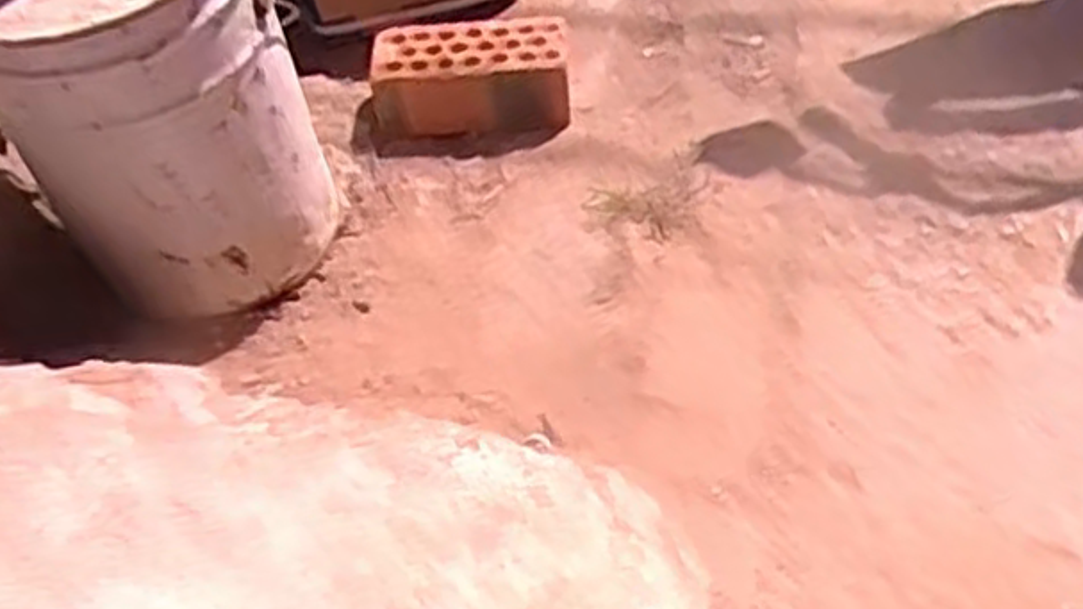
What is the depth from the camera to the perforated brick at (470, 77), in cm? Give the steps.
Edge pixels: (369, 83), (568, 73)
Actual size across the line of sight ≈ 24.4 cm
Apparent size = √((568 - 369)² + (83 - 73)²) = 199 px
Focal length ≈ 1200 px
Distance from the camera = focal length · actual size / apparent size = 1200 · 24.4 / 199 = 147.1 cm
